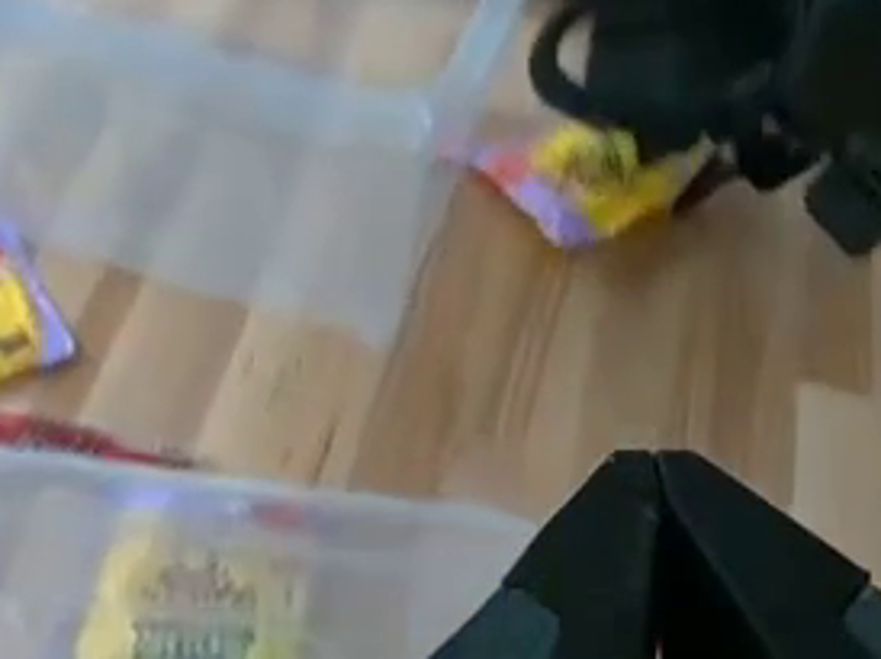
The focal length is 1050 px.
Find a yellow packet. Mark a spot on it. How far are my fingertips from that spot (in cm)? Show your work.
Where the fingertips would meet: pixel (666, 503), depth ≈ 11.0 cm
Yellow packet: pixel (194, 622), depth ≈ 34.2 cm
Ahead = object depth − fingertip depth = 34.2 − 11.0 = 23.2 cm
Right of the fingertips ≈ -13.4 cm
Down from the fingertips ≈ 8.0 cm
Distance = √(ahead² + right² + down²) = √(23.2² + (-13.4)² + 8.0²) = 28.0 cm
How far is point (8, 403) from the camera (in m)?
0.371
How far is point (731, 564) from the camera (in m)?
0.078
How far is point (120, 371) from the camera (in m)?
0.386
